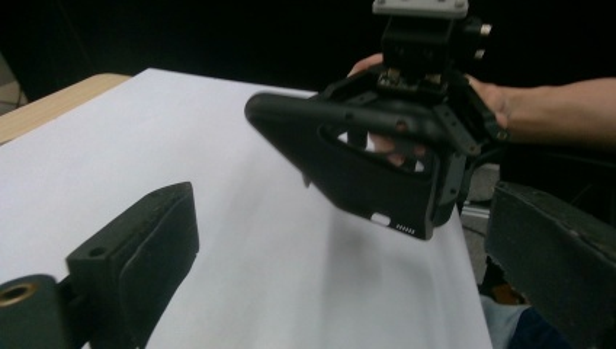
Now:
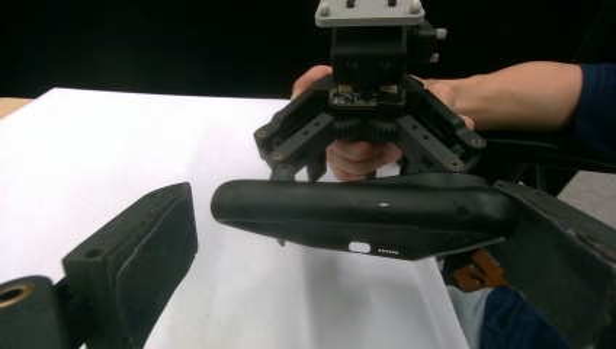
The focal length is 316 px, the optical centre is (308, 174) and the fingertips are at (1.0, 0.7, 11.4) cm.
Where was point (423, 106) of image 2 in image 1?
[463, 100]
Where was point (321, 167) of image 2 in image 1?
[363, 143]
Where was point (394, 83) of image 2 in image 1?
[437, 73]
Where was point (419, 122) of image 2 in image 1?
[453, 112]
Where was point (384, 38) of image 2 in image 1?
[431, 29]
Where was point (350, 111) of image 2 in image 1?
[393, 92]
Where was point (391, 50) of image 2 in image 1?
[435, 39]
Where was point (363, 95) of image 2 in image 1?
[408, 80]
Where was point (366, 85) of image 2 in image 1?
[413, 72]
